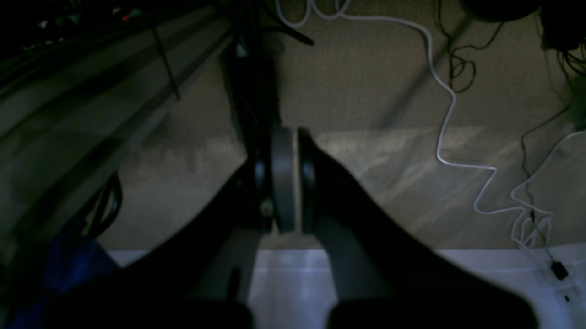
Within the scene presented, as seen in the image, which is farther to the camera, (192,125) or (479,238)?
(479,238)

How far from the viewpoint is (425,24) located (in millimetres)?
585

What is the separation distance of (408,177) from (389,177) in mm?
68

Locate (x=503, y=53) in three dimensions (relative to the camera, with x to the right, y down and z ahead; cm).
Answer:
(53.1, -28.2, 62.6)

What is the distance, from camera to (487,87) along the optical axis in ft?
2.246

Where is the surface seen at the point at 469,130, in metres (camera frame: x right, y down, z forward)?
(0.544, -0.108, 0.772)

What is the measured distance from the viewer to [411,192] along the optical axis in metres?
0.935

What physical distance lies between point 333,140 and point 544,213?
38.96 inches

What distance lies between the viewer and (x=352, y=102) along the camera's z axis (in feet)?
2.326

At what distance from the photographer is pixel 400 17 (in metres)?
0.577

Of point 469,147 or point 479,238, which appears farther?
point 479,238

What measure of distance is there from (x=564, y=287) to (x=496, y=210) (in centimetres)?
60.8

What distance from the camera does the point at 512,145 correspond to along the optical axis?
0.811m

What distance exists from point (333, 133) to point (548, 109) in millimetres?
639

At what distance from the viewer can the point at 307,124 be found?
2.441 feet

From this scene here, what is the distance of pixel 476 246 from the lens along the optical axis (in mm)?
1165

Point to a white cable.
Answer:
(447,119)

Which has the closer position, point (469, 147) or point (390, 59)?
point (390, 59)
